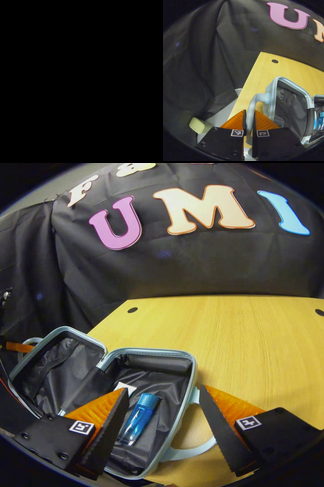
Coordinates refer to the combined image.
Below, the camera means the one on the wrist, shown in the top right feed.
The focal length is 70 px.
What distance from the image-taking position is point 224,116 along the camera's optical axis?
78.1cm

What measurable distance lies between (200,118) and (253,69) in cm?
80.3

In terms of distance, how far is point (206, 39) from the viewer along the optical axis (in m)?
0.371

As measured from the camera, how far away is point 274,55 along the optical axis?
54.3cm

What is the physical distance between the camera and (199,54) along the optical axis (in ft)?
1.294

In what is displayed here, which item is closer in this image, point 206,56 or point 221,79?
point 206,56

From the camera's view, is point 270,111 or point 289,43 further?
point 289,43

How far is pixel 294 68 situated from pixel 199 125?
1.031 metres

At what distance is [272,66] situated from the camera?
44.2cm

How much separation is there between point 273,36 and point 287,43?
0.126 metres

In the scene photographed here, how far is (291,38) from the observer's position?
358 mm

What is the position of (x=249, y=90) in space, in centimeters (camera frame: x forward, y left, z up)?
(32.2, -2.6, -5.2)

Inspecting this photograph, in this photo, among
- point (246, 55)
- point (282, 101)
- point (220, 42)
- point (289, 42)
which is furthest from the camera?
point (246, 55)

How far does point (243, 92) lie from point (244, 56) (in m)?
0.460

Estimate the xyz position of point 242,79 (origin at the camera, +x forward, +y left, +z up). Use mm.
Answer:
(887, 10, 17)

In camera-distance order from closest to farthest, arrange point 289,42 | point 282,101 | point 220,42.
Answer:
point 282,101 → point 289,42 → point 220,42

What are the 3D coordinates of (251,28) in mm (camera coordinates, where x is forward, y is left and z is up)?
(408, -48, 453)

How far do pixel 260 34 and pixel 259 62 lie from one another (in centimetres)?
26.0

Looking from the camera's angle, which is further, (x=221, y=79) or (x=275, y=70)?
(x=221, y=79)

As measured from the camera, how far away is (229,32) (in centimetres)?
44.7

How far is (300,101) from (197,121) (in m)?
0.862

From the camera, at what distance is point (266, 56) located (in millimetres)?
535

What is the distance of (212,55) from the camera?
50.4 cm
